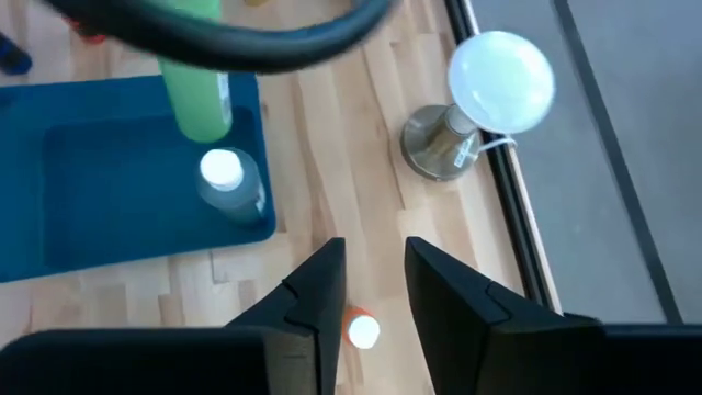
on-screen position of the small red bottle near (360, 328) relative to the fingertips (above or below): below
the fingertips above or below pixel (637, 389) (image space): above
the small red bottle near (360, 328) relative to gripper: 0.1cm to the left, 15.9cm down and 15.1cm forward
